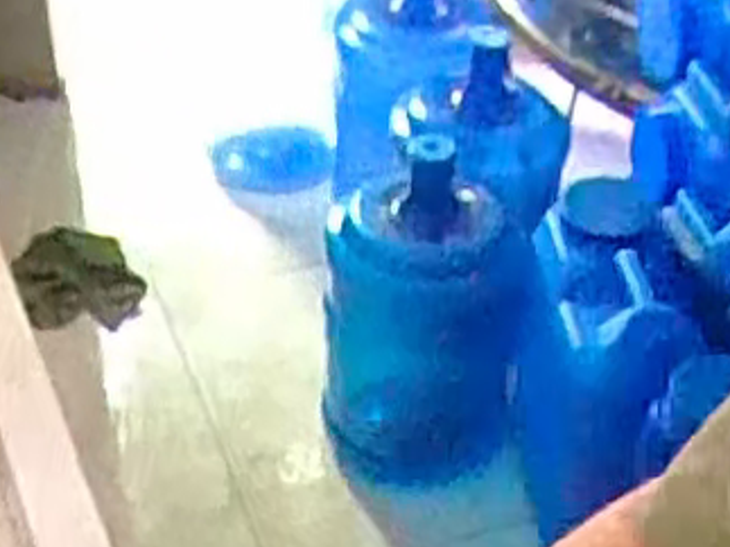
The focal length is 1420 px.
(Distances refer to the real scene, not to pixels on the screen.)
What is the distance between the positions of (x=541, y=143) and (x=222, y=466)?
0.738m

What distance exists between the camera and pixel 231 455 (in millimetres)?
1932

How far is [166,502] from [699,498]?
5.160 ft

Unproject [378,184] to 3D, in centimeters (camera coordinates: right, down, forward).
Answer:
(1.9, -12.1, 193.4)

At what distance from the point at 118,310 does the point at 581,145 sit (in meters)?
0.930

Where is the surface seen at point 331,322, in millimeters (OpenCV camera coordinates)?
(-44, 63, 1853)

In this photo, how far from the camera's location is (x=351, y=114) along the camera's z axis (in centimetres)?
239.5

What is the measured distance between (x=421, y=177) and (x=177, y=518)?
22.63 inches

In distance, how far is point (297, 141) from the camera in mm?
2651

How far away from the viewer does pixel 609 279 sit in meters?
1.804

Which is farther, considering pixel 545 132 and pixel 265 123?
pixel 265 123

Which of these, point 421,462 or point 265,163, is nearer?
point 421,462

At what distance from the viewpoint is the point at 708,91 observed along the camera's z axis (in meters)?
1.544

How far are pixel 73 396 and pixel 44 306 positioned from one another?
0.742 feet

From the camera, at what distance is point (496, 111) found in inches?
87.27

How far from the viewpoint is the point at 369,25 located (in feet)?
7.970

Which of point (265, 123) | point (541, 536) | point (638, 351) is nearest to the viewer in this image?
point (638, 351)

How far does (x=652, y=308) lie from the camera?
67.83 inches

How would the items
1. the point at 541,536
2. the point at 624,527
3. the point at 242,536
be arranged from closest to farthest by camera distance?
the point at 624,527 < the point at 242,536 < the point at 541,536

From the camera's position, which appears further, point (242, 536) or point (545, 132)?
point (545, 132)

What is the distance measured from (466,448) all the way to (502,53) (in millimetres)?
658

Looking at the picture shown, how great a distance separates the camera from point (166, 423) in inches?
74.84

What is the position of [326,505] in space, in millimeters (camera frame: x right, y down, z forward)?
(-53, 323, 1981)
